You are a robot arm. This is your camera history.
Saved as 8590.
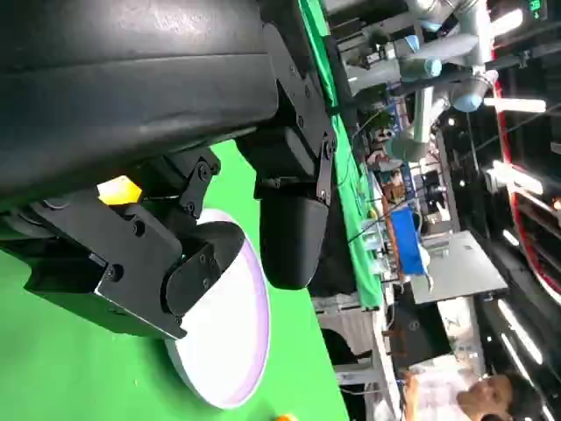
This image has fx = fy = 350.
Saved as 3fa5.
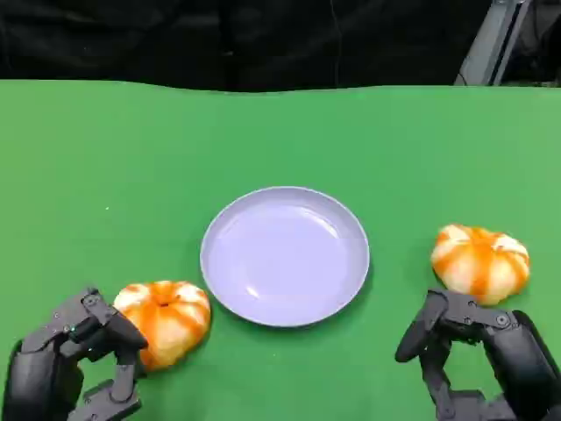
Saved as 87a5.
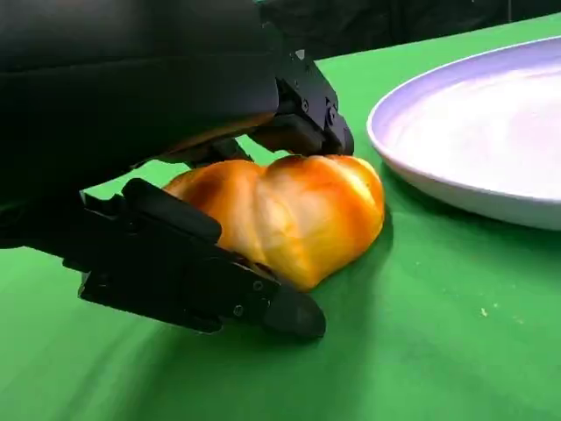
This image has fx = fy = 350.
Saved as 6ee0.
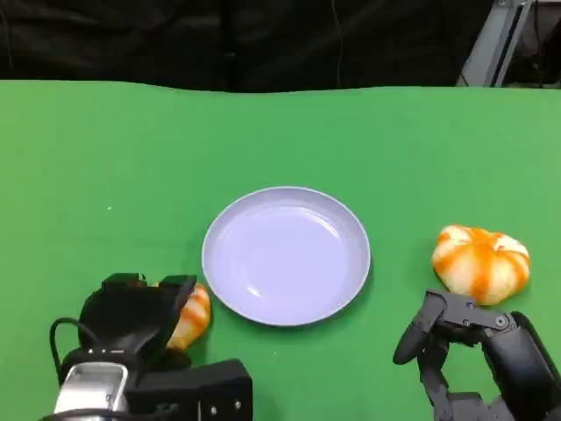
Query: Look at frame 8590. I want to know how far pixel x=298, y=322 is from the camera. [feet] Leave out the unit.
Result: 2.1
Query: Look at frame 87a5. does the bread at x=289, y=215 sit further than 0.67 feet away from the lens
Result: No.
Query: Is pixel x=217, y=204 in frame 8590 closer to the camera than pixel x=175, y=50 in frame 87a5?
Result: No.
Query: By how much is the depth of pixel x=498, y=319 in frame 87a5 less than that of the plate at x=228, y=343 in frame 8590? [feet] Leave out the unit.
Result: 0.9
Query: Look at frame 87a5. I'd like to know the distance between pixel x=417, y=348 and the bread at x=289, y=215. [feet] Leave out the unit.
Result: 0.2
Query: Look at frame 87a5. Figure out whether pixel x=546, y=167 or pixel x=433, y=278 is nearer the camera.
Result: pixel x=433, y=278
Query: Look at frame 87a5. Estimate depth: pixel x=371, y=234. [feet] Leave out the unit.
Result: 0.4
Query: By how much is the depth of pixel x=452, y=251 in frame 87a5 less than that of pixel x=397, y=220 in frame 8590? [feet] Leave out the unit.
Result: 3.6
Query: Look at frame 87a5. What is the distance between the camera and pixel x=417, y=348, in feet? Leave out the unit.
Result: 0.3
